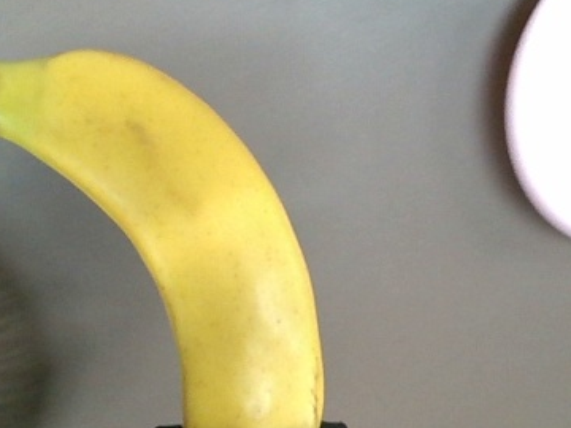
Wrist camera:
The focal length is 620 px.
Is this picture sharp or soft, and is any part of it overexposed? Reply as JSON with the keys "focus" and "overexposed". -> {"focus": "slightly soft", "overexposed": true}
Is the banana at (221, 246) nearer to the point the photo was taken from than the point at (243, 135)? -> yes
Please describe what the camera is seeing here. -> A curved yellow banana lies across the left and middle of the view on a plain grey surface. Part of a pale, rounded object shows at the right edge, and a dark, blurry shape sits at the lower left.
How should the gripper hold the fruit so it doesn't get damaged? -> Gently, with a light squeeze around the middle.
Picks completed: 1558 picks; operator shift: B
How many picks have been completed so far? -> 1558 picks
Is the point at (265, 18) in excess of 20 cm from the lens? -> yes
